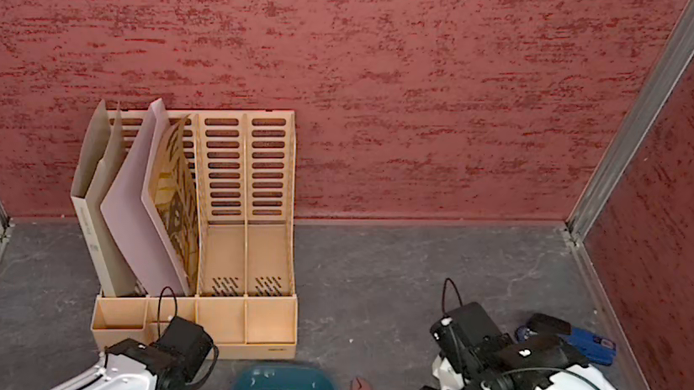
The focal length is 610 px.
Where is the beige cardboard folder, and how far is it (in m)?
(90, 186), 0.853 m
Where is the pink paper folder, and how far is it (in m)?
(125, 208), 0.909 m
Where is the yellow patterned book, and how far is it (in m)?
(172, 140), 0.987 m
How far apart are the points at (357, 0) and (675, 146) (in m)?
0.578
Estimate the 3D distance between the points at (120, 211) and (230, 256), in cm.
30.8
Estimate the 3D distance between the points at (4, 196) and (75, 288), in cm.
26.9
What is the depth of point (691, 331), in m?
0.953
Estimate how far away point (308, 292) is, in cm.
112.4
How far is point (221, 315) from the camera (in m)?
0.998
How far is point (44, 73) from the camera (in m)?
1.014
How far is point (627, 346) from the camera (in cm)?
111.1
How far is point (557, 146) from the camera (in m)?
1.123
